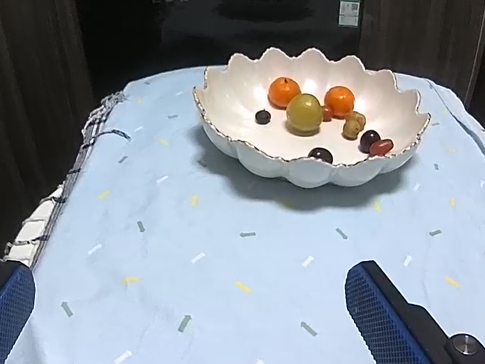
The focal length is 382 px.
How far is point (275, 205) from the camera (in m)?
0.38
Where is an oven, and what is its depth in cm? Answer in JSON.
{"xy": [220, 11], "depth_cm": 71.4}
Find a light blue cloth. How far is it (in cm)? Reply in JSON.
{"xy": [225, 280], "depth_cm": 30.6}
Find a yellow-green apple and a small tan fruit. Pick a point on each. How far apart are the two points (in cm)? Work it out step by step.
Yellow-green apple: pixel (304, 114), depth ~ 45.0 cm
Small tan fruit: pixel (353, 125), depth ~ 44.4 cm
Difference across the image ~ 6.6 cm
Depth difference = 45.0 - 44.4 = 0.6 cm
Straight-line distance = sqrt(difference across the image**2 + depth difference**2) = sqrt(6.6**2 + 0.6**2) = 6.6 cm
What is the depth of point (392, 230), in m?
0.33
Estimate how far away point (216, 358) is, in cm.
24.6
